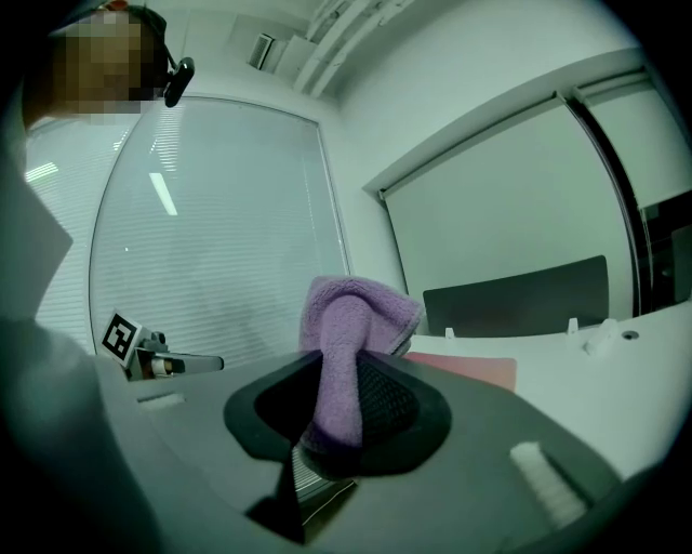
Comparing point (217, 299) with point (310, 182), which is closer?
point (217, 299)

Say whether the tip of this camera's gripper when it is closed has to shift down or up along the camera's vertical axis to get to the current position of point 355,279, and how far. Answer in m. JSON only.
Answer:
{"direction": "up", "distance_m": 0.049}

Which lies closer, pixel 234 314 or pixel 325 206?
pixel 234 314

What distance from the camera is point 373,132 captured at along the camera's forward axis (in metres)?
0.959

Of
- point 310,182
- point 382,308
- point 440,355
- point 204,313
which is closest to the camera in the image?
point 382,308

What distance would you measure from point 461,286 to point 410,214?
572mm

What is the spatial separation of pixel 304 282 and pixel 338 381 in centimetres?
67.9

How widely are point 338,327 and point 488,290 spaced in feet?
2.541

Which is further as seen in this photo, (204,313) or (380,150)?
(380,150)

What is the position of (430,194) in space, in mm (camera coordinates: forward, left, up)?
(878, -521, 484)

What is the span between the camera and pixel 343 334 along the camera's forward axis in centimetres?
10.2

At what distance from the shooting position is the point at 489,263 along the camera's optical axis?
68.3 cm

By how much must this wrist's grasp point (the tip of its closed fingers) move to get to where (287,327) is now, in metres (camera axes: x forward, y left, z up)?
(0.553, 0.242, -0.177)

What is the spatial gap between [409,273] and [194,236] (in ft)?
3.849

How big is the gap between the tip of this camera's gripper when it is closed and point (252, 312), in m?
0.611

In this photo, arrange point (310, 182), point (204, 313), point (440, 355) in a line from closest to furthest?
1. point (204, 313)
2. point (440, 355)
3. point (310, 182)

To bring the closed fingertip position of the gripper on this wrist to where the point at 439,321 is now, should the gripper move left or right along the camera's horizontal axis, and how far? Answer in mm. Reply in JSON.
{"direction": "right", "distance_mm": 494}

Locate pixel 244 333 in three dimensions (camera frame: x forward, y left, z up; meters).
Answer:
(0.554, 0.388, -0.233)

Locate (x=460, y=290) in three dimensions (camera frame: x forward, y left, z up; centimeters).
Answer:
(67.0, -53.3, -7.9)

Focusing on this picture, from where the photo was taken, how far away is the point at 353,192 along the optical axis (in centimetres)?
102.5

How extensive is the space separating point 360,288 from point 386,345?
0.044 metres

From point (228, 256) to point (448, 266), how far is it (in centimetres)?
109.8

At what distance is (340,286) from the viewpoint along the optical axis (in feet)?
0.381

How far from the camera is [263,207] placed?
0.687 meters

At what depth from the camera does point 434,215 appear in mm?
884

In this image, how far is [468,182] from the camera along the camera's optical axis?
0.698m

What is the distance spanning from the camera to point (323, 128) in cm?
99.6
